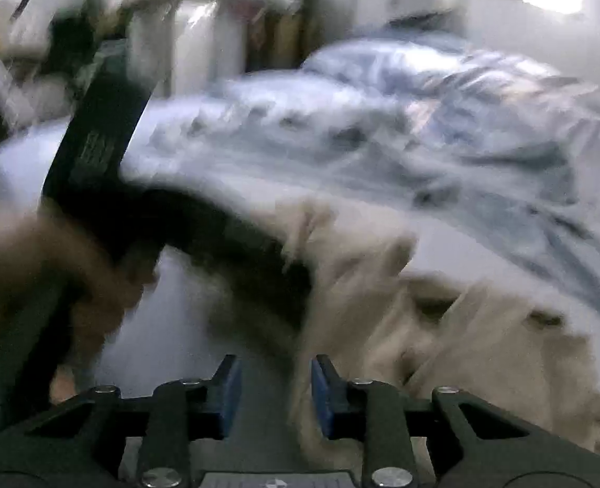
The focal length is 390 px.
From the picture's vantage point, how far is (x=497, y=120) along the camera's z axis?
0.820 metres

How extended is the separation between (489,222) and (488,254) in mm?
65

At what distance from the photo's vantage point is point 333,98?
973mm

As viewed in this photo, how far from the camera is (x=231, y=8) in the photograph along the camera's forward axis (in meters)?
1.223

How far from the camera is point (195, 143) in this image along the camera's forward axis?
2.043 feet

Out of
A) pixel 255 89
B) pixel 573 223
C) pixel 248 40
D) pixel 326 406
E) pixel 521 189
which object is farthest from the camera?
pixel 248 40

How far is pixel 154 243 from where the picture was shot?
0.642ft

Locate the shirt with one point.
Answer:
(458, 335)

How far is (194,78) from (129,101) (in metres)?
1.241

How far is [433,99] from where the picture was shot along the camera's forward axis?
37.35 inches

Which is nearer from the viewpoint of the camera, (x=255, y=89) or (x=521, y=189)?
(x=521, y=189)

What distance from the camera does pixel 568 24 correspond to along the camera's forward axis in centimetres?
96.4

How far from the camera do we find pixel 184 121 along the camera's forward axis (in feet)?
2.133

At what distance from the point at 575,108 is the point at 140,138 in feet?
3.258

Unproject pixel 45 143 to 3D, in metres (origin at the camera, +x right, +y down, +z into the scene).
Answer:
(-0.494, -0.208, 0.637)

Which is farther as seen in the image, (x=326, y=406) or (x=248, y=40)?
(x=248, y=40)

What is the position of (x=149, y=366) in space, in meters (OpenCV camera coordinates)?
(-0.103, 0.083, 0.246)

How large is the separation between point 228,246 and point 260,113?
54.2cm
